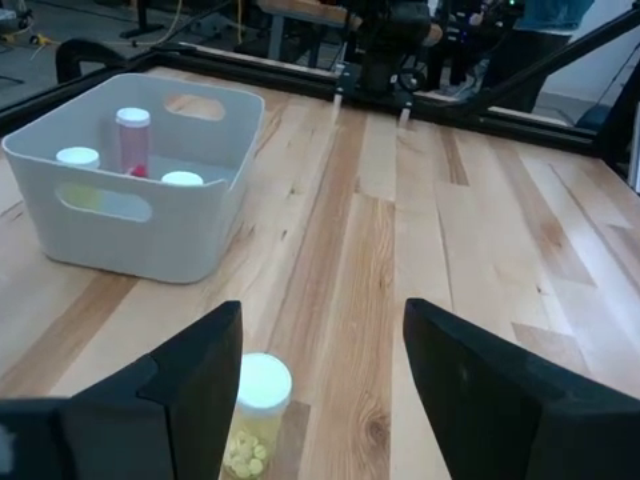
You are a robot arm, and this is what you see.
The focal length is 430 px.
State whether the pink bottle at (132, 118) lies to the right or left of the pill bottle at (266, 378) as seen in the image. Left.
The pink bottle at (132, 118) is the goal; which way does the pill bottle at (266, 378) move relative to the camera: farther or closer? Farther.
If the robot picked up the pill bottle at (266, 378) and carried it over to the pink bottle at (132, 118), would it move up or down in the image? Up.
